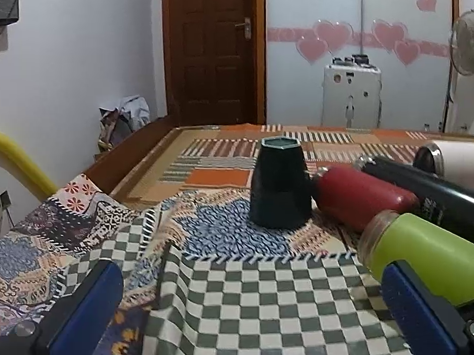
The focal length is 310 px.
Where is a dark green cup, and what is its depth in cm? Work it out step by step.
Position in the image: (279, 184)
Endpoints: (251, 181), (312, 185)
Size in pixels = √((312 − 251)² + (185 − 181)²) = 61 px
True size ≈ 6.7 cm
Distance = focal length × true size ÷ size in pixels = 310 × 6.7 ÷ 61 = 34.0 cm
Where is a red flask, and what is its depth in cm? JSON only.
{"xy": [360, 194], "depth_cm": 29.4}
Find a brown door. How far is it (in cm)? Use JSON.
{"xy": [210, 30], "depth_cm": 254.1}
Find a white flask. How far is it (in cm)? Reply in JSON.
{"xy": [469, 162], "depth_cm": 31.7}
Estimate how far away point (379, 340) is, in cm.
18.2
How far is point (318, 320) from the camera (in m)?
0.208
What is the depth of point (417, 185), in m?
0.297
